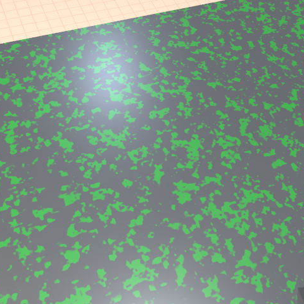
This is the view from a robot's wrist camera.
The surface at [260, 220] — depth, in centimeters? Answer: 36 centimeters.
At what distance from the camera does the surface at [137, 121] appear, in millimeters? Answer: 418 millimeters.
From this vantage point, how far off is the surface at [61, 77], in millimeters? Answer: 445 millimeters.
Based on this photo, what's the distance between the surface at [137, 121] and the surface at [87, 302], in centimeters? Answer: 17 centimeters.
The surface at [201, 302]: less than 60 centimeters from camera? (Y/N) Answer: Y.
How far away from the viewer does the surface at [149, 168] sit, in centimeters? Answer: 39 centimeters.
